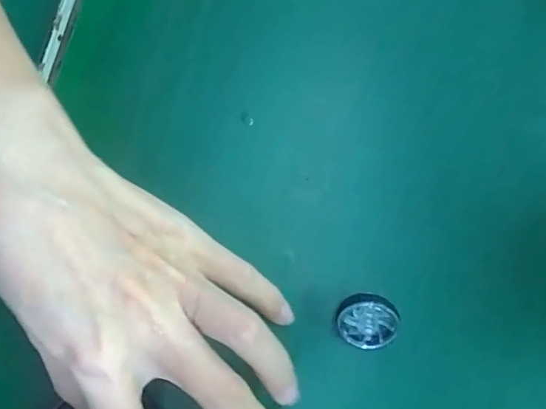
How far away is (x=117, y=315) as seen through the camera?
0.494 ft

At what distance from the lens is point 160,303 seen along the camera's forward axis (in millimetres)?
159

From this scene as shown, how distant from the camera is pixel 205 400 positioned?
0.160 metres

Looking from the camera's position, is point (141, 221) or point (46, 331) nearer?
point (46, 331)

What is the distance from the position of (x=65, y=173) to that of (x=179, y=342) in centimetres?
7.1

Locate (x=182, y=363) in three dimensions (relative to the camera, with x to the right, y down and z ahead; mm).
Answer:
(-32, 56, 159)

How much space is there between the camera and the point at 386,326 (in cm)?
20.0

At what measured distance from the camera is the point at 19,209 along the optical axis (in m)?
0.144

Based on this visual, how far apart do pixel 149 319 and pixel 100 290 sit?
1.9 cm

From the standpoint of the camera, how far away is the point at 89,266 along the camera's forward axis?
15.0cm

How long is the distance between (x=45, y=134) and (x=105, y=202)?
0.031 meters

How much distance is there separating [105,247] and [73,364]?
0.130 feet

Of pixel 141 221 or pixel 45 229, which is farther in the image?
pixel 141 221

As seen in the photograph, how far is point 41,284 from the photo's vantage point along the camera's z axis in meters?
0.146

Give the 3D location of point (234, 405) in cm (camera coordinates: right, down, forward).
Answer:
(-1.4, 7.2, 16.3)

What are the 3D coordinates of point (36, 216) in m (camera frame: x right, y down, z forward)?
(-0.078, 0.004, 0.146)

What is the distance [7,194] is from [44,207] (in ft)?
0.040

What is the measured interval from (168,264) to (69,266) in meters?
0.035

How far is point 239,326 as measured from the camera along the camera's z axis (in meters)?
0.158

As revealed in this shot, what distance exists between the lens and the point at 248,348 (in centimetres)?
16.1
